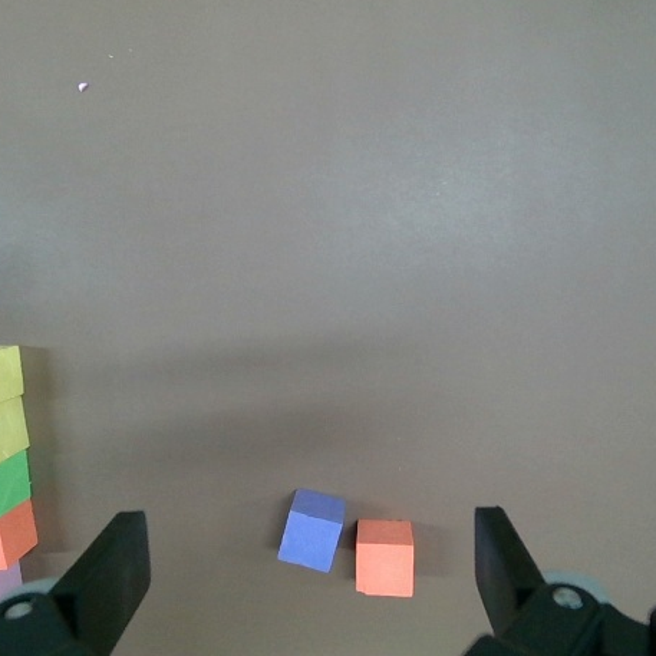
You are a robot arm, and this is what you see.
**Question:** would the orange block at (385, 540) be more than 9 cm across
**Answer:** No

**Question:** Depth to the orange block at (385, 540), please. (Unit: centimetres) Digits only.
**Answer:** 60.7

